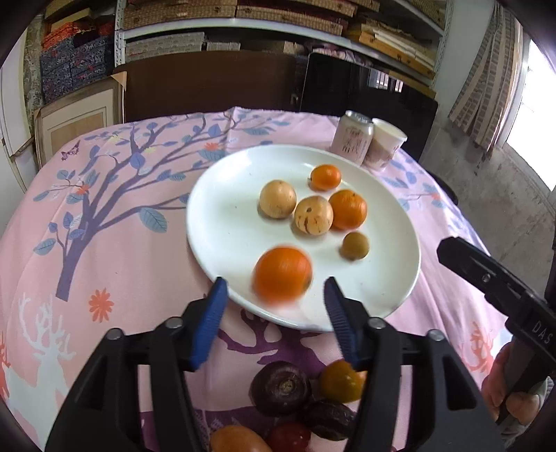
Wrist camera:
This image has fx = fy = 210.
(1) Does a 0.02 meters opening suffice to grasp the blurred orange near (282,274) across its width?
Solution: No
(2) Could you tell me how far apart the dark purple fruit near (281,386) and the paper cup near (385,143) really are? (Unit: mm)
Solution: 378 millimeters
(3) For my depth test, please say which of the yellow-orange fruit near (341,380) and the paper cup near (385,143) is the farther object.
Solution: The paper cup
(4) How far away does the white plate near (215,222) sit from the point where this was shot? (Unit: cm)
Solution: 21.0 centimeters
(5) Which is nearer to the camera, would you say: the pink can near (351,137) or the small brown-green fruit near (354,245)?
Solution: The small brown-green fruit
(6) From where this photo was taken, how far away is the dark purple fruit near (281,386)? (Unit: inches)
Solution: 4.5 inches
